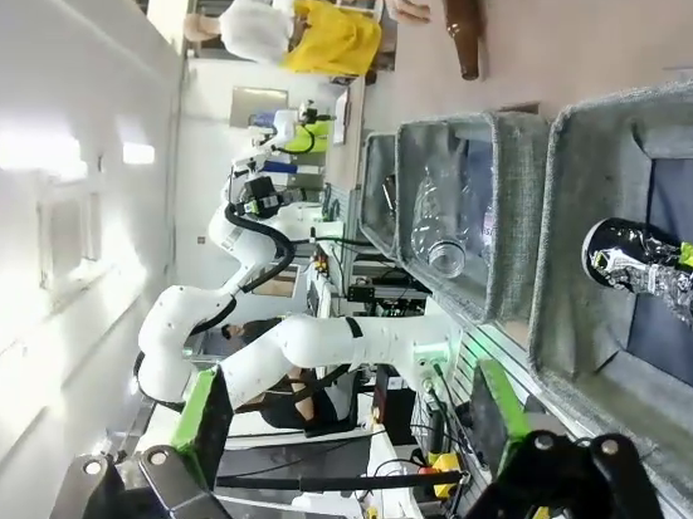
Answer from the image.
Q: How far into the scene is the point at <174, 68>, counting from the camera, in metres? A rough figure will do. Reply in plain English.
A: Looks like 5.0 meters.
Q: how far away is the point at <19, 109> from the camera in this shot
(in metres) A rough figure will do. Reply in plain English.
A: Depth: 2.1 meters.
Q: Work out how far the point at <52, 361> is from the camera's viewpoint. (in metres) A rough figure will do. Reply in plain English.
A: 2.5 meters, roughly.
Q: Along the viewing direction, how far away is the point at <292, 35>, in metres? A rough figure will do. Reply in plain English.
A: Close to 2.3 meters.
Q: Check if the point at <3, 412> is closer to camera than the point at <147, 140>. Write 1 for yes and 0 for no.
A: 1
